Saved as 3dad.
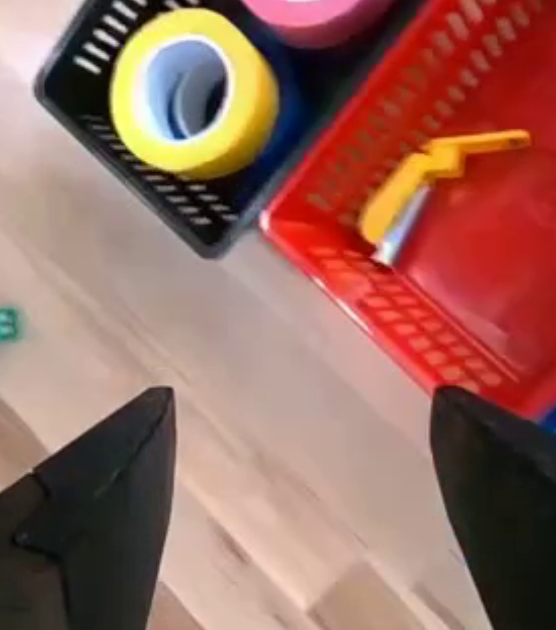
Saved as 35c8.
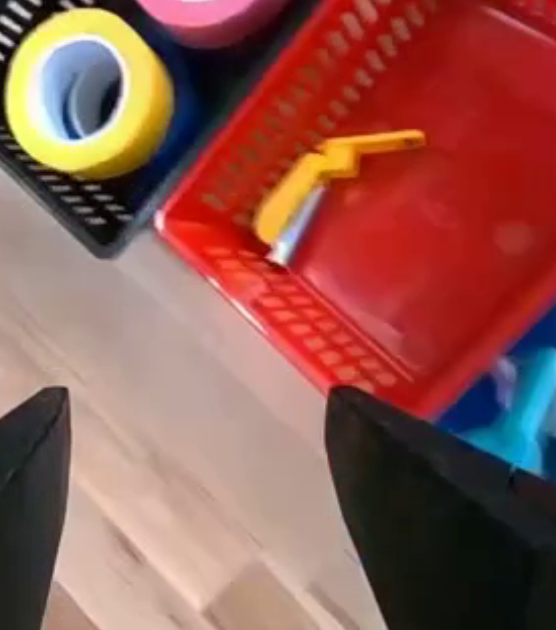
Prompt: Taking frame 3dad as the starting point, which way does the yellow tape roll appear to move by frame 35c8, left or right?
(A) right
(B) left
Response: B

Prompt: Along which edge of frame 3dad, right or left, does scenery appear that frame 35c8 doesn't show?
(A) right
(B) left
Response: B

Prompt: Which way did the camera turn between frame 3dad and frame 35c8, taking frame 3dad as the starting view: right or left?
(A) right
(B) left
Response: A

